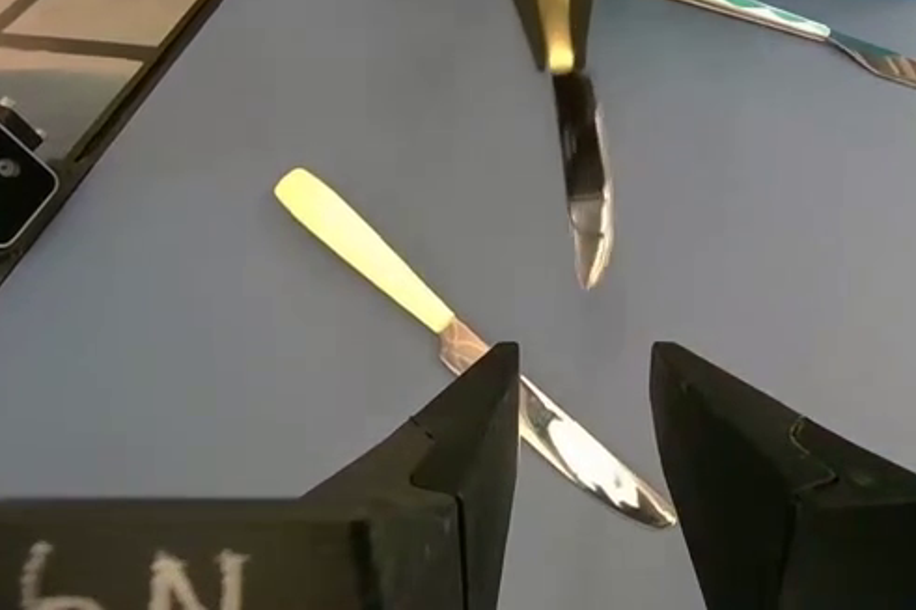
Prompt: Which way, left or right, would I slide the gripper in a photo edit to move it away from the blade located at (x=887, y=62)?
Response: Left.

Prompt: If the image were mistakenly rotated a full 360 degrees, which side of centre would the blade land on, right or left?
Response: Right.

